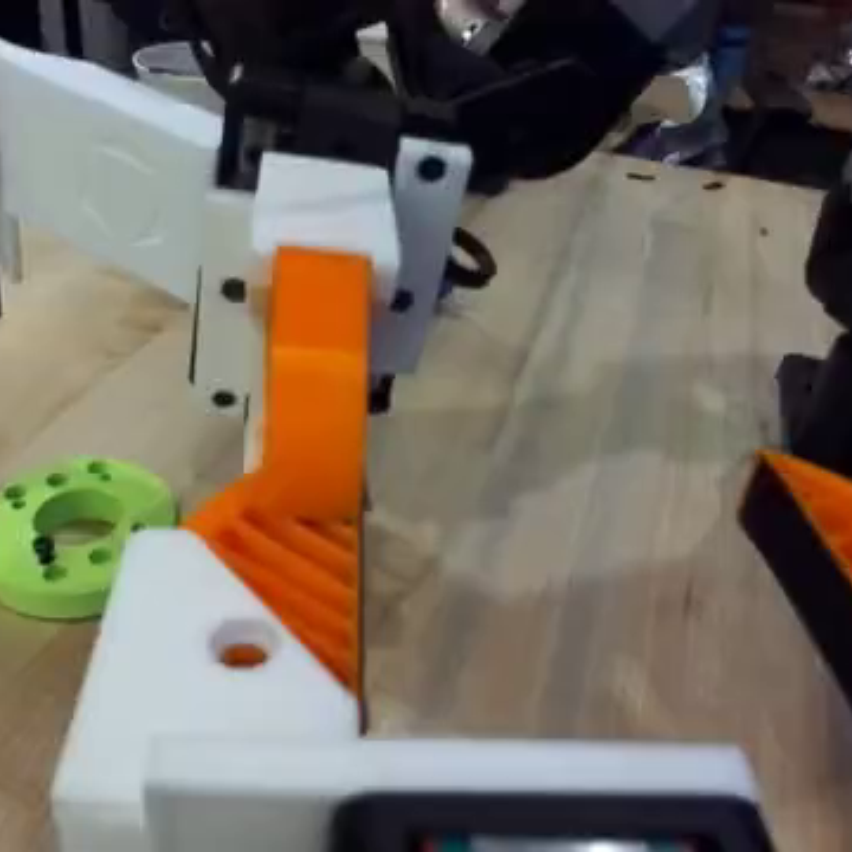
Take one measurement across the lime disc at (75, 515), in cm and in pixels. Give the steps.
Actual span ≈ 8.6 cm
Edge pixels: (0, 605), (121, 462)
Span in the image = √((121 - 0)² + (605 - 462)²) = 187 px
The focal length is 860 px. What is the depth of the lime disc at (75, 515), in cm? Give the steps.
Distance from the camera = focal length × actual span / span in the image = 860 × 8.6 / 187 = 39.6 cm
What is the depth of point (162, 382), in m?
0.511
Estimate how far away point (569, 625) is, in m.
0.378
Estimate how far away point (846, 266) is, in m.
0.422
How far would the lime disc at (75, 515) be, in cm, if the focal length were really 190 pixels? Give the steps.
Distance from the camera = focal length × actual span / span in the image = 190 × 8.6 / 187 = 8.7 cm
